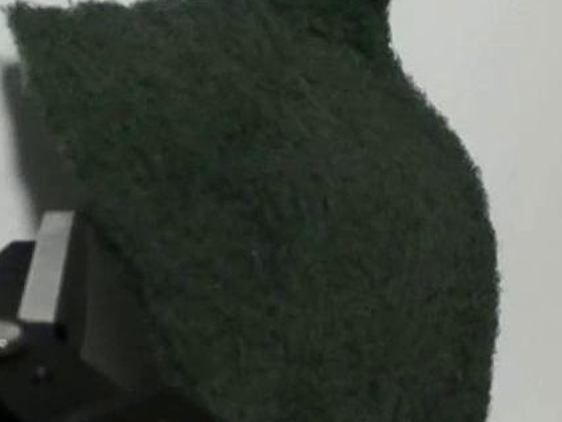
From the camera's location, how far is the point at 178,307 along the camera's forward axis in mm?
160

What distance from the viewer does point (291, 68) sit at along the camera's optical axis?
0.200 metres

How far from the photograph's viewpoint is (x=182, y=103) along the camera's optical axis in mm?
171

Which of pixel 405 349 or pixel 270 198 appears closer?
pixel 270 198

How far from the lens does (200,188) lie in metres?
0.169

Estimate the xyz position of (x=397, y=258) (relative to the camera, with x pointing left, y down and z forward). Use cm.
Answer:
(-2.4, 1.0, 20.6)

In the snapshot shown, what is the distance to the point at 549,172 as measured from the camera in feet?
1.067

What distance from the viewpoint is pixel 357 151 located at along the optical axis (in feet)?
0.664

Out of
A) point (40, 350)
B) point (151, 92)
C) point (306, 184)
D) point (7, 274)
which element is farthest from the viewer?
point (306, 184)

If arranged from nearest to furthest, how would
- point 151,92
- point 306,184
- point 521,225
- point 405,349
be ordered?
point 151,92 → point 306,184 → point 405,349 → point 521,225

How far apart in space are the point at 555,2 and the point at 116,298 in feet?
0.718

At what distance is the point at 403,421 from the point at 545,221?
0.133 metres

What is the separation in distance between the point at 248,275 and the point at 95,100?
0.044 meters

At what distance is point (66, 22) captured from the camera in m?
0.161

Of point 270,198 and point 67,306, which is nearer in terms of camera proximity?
point 67,306

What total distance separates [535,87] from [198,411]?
248 mm

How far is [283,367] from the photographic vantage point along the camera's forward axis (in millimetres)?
178

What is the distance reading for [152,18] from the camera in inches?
7.00

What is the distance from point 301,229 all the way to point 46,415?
0.298 ft

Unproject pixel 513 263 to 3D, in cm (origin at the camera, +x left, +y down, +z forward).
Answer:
(-7.1, 1.6, 30.5)

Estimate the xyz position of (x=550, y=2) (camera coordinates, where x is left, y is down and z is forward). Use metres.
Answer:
(-0.090, -0.072, 0.330)

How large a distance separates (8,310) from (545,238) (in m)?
0.233

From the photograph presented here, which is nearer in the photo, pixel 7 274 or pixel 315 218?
pixel 7 274
